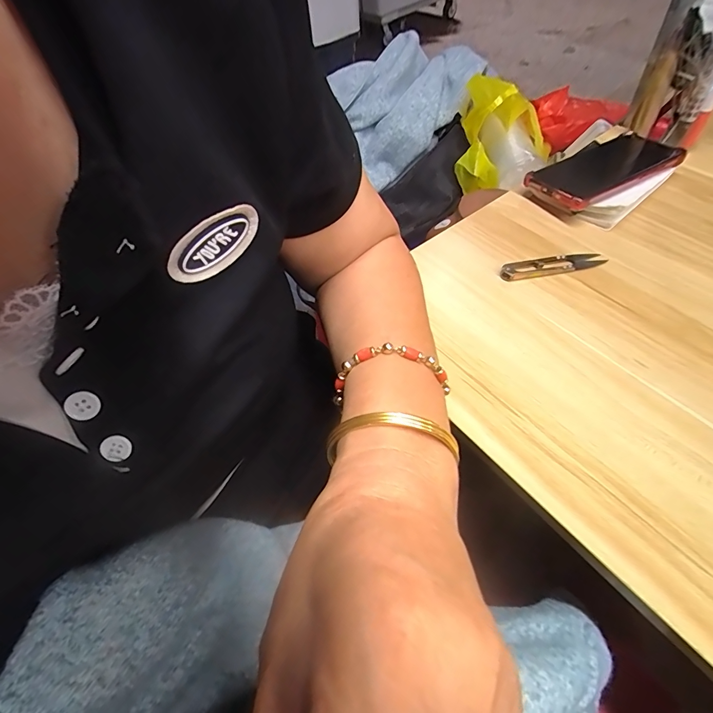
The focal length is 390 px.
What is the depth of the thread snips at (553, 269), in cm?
38.4
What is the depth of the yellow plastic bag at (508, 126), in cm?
58.4
